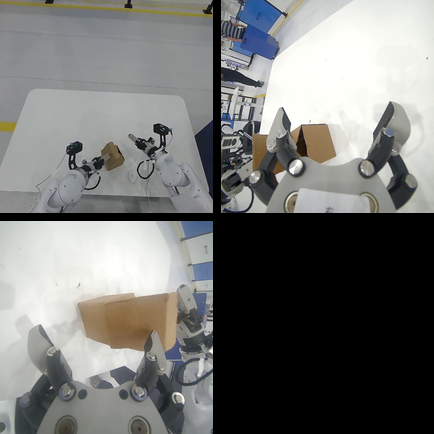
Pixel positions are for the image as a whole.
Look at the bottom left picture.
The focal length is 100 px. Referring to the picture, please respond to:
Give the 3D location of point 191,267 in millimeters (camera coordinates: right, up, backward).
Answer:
(3195, 2266, -3418)

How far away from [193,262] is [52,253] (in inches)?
194.40

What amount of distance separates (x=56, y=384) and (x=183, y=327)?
257mm

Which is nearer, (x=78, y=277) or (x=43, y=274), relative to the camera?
(x=43, y=274)

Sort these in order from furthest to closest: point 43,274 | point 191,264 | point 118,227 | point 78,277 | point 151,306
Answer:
point 191,264
point 118,227
point 78,277
point 43,274
point 151,306

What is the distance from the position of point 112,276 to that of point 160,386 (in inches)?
10.18

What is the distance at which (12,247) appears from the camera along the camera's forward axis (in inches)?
4.63

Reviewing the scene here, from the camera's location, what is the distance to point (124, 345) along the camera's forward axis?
15.8 cm

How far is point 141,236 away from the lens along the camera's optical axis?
31.2cm

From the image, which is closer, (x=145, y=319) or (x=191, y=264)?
(x=145, y=319)

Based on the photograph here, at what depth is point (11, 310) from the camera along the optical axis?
127 millimetres

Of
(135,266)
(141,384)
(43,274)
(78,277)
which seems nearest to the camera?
(141,384)

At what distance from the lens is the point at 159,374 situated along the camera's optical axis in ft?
0.274

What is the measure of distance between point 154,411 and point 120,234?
36.0 centimetres

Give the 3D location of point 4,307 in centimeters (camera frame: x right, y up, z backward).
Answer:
(-14.1, 2.7, -12.1)

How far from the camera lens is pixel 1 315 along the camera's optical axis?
0.394ft

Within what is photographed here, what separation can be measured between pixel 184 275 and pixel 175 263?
4.277 ft

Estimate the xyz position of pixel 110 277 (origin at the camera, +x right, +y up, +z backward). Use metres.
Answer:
(0.010, 0.131, -0.251)

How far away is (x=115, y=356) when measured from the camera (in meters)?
0.303

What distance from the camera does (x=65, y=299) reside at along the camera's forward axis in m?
0.179

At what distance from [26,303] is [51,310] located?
0.121 feet

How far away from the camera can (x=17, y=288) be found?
0.129m

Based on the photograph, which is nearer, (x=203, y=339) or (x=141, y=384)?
(x=141, y=384)
